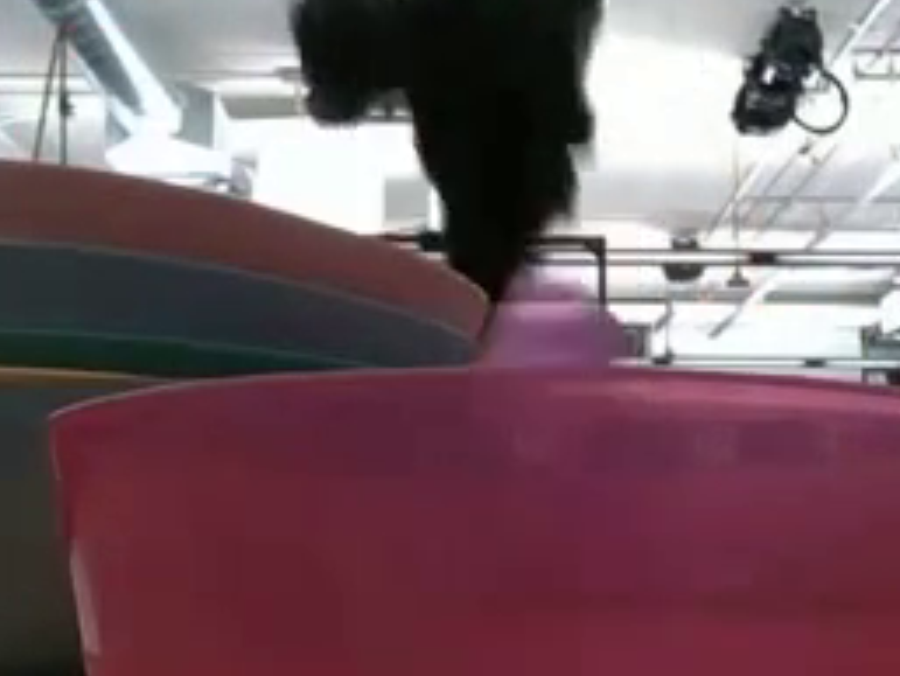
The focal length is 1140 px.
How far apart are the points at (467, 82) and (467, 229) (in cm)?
5.3
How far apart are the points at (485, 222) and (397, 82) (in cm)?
6.6
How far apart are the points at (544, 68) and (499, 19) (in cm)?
2.1
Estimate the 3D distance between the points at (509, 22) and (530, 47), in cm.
1.0
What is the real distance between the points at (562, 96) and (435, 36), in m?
0.044
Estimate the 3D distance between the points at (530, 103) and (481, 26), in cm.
6.0
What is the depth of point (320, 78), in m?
0.419
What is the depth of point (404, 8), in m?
0.345
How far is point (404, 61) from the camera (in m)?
0.360
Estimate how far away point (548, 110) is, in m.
0.398
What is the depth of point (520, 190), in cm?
41.3
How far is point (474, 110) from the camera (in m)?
0.398
